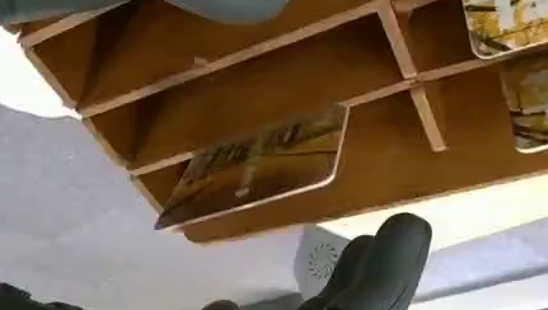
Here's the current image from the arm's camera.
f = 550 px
The camera is separated from the point at (272, 169) by 6.0 inches.
Given the point at (449, 42) and the point at (132, 125), the farther one from the lens is the point at (132, 125).
The point at (143, 177) is at a depth of 7.7 inches.
The point at (205, 172) appears at a camera distance of 6.8 inches.
In this image, the depth of the point at (157, 125) is roughly 7.8 inches.
